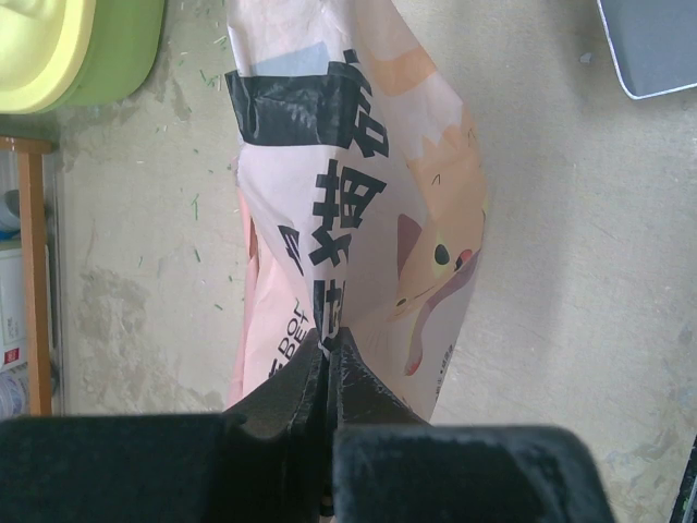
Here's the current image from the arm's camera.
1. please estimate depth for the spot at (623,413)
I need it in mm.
approximately 252 mm
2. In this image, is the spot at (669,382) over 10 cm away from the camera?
yes
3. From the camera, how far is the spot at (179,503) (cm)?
approximately 3.0 cm
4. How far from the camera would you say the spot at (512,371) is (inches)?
approximately 10.7 in
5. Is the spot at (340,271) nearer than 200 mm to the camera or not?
yes
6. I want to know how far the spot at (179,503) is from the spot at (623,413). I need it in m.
approximately 0.292 m
